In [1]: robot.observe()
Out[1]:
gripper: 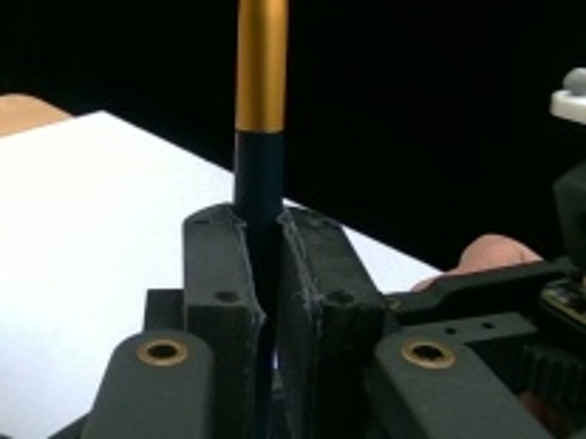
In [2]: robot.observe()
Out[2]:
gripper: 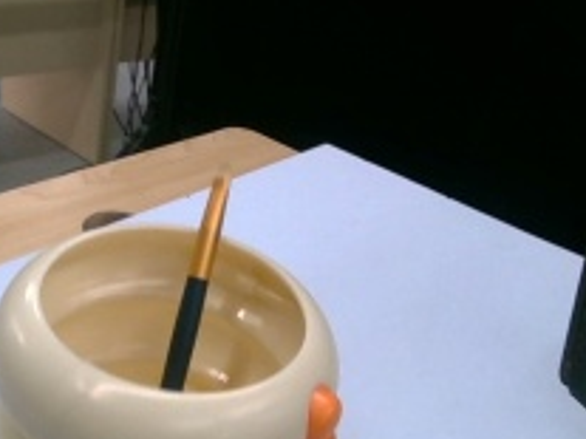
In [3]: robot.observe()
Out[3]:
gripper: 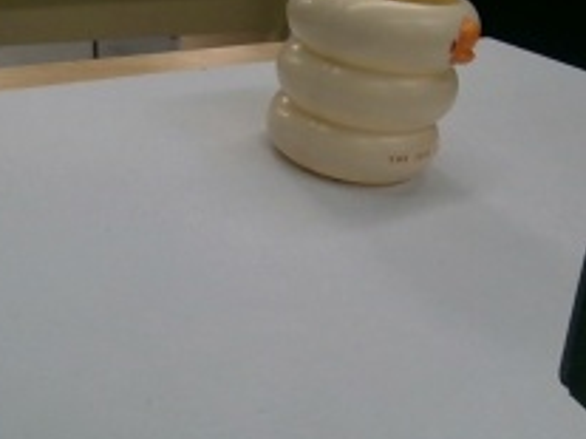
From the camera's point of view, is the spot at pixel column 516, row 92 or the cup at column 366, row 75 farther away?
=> The spot at pixel column 516, row 92 sits farther back.
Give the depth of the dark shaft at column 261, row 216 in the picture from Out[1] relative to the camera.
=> Close to 9.0 centimeters.
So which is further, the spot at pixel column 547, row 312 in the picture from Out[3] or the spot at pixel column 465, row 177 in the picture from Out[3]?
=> It would be the spot at pixel column 465, row 177 in the picture from Out[3].
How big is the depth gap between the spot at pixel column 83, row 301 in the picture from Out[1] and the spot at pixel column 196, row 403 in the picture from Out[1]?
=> It's 27.6 centimeters deeper.
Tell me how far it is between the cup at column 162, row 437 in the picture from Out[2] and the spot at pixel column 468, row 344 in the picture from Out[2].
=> Somewhere around 26.7 centimeters.
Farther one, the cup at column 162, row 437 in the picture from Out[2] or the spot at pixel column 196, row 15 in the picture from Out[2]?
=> The spot at pixel column 196, row 15 in the picture from Out[2] sits farther back.
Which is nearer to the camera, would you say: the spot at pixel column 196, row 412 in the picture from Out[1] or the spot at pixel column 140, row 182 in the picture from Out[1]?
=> Looks like the spot at pixel column 196, row 412 in the picture from Out[1].
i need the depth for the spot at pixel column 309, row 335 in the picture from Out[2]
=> The spot at pixel column 309, row 335 in the picture from Out[2] sits about 17.8 centimeters away.
